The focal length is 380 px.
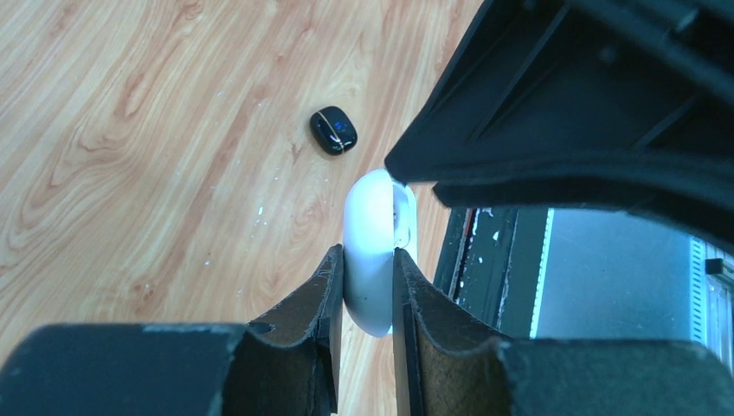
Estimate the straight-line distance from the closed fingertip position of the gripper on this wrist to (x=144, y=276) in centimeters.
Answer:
26.8

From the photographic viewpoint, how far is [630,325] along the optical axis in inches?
22.22

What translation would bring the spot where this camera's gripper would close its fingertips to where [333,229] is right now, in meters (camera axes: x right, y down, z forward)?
(-0.042, 0.002, 0.256)

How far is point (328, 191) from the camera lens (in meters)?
0.412

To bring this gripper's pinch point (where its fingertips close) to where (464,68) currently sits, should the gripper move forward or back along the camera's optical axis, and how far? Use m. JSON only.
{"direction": "back", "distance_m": 0.023}

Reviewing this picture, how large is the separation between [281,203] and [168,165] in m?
0.111

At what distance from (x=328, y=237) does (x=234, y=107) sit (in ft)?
0.552

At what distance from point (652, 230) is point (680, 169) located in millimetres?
686

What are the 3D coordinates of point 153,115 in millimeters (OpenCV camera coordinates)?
(-210, -92, 355)

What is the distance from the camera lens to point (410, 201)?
0.168 meters

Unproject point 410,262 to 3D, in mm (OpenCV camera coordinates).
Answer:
(12, 17, 127)

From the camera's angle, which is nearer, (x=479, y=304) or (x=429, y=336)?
(x=429, y=336)

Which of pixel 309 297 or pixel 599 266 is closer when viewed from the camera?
pixel 309 297

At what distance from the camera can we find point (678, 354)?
1.32 inches

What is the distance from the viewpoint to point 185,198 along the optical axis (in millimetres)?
351

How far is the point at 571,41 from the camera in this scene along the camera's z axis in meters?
0.107

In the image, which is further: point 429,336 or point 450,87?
point 450,87

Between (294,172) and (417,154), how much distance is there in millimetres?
283

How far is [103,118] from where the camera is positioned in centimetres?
33.7

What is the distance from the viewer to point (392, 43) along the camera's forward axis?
493mm

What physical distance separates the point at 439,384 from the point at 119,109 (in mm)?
395

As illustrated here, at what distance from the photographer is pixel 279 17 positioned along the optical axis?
432mm

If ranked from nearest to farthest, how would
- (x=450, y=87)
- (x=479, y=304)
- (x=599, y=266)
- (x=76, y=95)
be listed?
(x=450, y=87) → (x=76, y=95) → (x=479, y=304) → (x=599, y=266)

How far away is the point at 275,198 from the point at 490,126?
11.82 inches

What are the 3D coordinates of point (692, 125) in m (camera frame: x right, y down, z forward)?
(0.076, -0.021, 0.088)

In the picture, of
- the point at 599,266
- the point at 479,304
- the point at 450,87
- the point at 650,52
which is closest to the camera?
the point at 650,52

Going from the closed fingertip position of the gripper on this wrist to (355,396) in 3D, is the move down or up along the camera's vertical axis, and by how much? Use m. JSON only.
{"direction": "down", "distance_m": 0.169}
